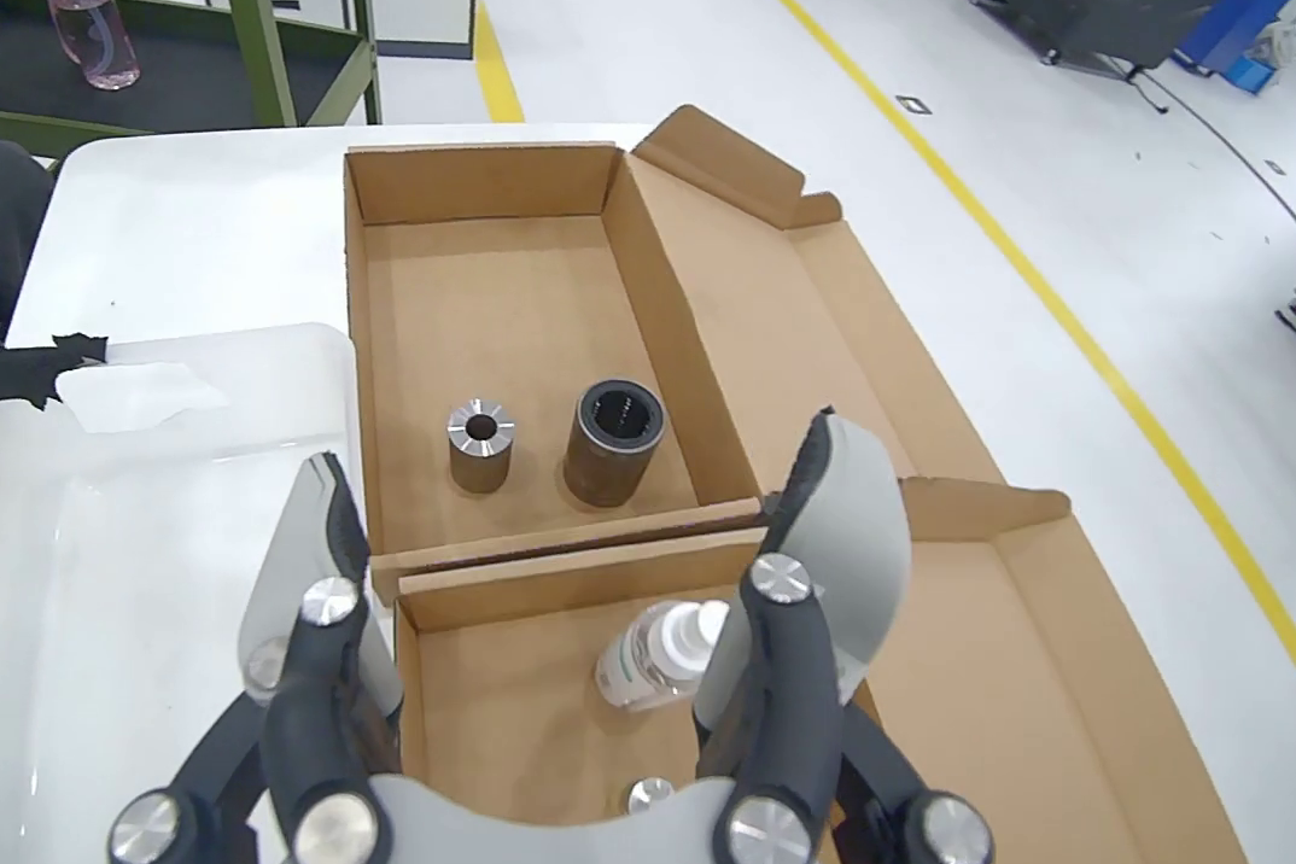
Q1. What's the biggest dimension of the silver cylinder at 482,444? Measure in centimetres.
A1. 5.9 centimetres.

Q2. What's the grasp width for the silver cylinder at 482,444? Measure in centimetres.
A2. 3.5 centimetres.

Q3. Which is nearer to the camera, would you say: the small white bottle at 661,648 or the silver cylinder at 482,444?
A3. The small white bottle.

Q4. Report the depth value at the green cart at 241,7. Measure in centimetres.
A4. 55.7 centimetres.

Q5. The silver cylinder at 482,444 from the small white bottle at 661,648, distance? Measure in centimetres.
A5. 15.8 centimetres.

